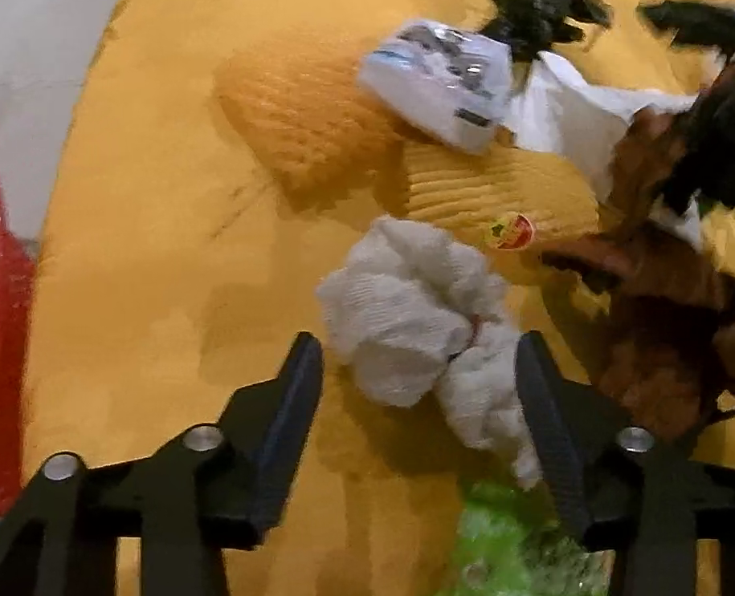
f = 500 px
### Tell me the distance between the white rag at x=415, y=325 and the spot at x=434, y=267. [millimetres]
18 mm

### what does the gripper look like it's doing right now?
It seems to be lining up to pick up an item from a cluttered yellow surface.

### Is it more than 70 mm from the camera to the spot at x=296, y=291? Reply YES or NO.
YES

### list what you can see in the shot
A bunched whitish cloth, orange and yellow textured pieces, a clear and white packet, a white sheet, brown crumpled leaf-like material, some black bits and a green shiny packet, all on a yellow surface.

### What's the depth to the white rag at x=415, y=325, in millimetres?
138 mm

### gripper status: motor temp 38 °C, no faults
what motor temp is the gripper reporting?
38 °C

### Which of the spot at x=668, y=482 and the spot at x=439, y=537 is the camera farther from?
The spot at x=439, y=537

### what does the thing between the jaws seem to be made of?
ribbed, knit-looking fabric

